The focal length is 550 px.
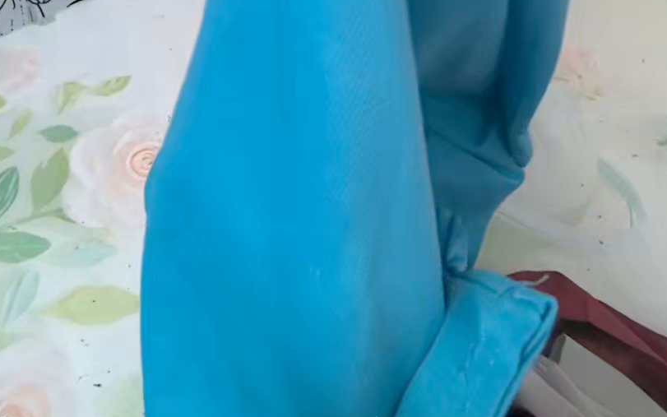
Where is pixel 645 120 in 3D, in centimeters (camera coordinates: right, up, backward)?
(24.9, 6.5, -42.3)

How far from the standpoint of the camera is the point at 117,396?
0.345m

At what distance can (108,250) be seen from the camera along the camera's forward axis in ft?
1.269

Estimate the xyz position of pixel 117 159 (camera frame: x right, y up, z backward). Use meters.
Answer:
(-0.160, 0.035, -0.420)

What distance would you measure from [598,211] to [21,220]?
0.408m

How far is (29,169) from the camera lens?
16.43 inches

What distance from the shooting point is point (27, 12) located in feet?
1.753

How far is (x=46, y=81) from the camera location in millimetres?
454

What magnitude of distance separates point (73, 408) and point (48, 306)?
0.216 feet

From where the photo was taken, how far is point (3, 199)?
0.407 meters

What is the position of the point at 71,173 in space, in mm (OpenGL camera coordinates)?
(-190, 25, -415)

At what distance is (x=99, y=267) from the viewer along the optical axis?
381 mm

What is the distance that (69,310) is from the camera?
36.9 centimetres

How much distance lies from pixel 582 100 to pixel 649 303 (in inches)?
6.23

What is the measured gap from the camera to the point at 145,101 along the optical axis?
17.45 inches

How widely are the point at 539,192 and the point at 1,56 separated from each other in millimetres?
446
